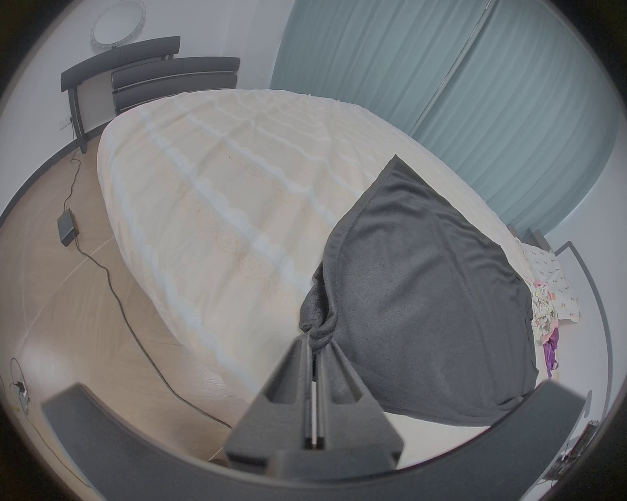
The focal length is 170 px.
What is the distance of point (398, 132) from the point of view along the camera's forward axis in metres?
0.81

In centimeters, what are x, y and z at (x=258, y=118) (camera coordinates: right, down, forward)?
(-10.5, -25.8, 27.0)

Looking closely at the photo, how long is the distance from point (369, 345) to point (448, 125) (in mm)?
1728

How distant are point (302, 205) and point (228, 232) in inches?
2.98

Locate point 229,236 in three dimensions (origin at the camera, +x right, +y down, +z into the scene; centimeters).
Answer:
(-6.5, -1.1, 12.4)

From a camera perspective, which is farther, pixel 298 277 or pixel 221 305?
pixel 298 277

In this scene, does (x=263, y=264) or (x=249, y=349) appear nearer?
(x=249, y=349)

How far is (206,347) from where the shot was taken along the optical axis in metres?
0.09

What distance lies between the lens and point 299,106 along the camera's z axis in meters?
0.40

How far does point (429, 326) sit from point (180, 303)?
21.0 cm

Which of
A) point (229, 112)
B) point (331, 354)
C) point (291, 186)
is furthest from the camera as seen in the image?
point (229, 112)

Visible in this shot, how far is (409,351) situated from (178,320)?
0.18m

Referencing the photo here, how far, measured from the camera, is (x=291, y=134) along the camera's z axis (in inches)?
10.25

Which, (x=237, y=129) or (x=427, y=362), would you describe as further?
(x=237, y=129)

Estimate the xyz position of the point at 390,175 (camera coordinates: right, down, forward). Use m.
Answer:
(0.140, -0.134, 0.273)

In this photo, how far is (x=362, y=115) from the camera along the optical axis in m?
0.72

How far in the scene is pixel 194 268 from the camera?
0.10 metres

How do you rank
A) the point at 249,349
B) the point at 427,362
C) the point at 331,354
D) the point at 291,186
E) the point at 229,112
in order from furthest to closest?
the point at 229,112, the point at 291,186, the point at 427,362, the point at 249,349, the point at 331,354

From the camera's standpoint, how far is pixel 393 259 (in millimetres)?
162

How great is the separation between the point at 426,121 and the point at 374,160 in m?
1.40

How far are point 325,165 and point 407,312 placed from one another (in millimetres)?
208

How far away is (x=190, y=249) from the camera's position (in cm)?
11.0

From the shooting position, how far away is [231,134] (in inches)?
8.04
